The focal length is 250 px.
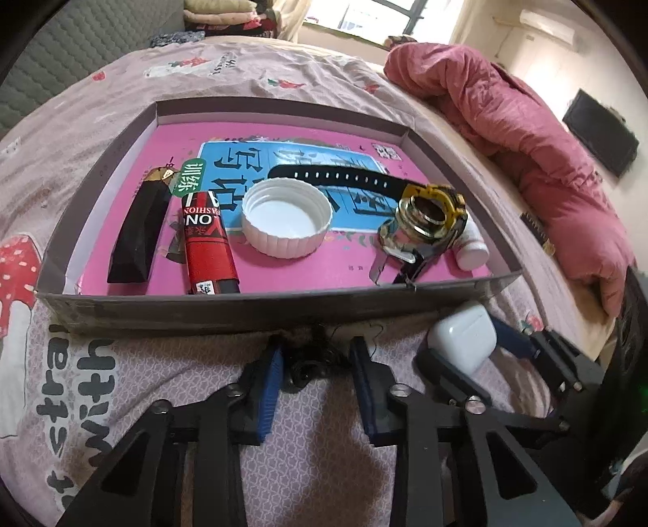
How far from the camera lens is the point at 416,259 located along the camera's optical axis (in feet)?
0.34

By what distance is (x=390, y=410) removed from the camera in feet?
0.24

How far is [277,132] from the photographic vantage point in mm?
221

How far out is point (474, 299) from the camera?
0.16 metres

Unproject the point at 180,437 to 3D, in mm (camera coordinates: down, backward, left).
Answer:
(52, -60, 45)

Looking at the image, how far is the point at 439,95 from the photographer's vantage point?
0.67m

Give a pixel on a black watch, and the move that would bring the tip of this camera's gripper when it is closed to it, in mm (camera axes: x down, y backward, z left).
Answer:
(425, 207), offset (-80, -14, -67)

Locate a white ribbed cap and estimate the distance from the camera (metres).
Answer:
(288,223), 0.139 metres

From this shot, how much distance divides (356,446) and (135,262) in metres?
0.13

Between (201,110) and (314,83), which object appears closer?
(201,110)

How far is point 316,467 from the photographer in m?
0.09

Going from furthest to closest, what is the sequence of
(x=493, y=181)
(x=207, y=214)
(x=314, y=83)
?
(x=493, y=181)
(x=314, y=83)
(x=207, y=214)

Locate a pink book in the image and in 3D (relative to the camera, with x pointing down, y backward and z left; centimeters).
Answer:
(324, 260), at (-1.0, -14.2, -0.3)

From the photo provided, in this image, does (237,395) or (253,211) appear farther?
(253,211)

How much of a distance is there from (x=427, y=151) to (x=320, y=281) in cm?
22.5

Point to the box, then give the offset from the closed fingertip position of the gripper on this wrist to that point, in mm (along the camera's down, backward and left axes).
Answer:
(259, 310), offset (-22, 35, 23)

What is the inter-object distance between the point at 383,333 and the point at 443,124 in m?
0.75

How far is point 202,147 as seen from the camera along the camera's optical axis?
0.18m

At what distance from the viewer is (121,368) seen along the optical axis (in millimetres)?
82

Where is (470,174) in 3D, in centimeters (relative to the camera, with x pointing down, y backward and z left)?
(-16.1, -31.6, -23.4)

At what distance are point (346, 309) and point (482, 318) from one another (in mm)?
103
